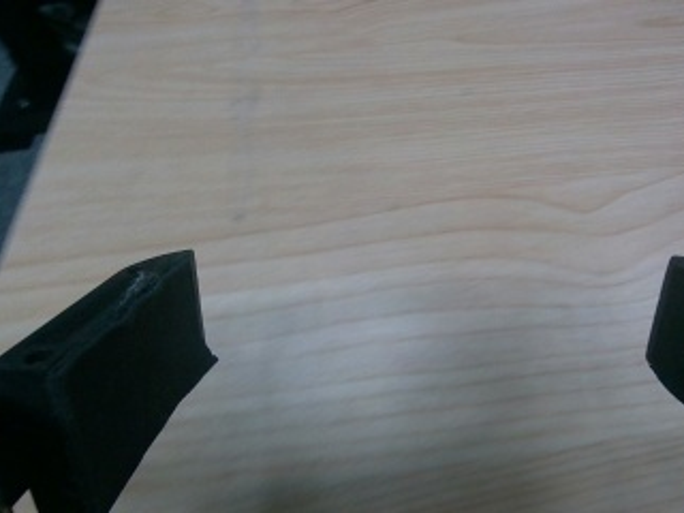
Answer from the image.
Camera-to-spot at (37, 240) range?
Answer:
17.1 cm
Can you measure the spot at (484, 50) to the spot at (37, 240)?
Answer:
19.6 cm
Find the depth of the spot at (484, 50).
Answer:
20.7 cm
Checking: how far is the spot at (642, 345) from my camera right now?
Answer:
12.5 cm
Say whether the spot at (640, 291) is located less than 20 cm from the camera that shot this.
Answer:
yes
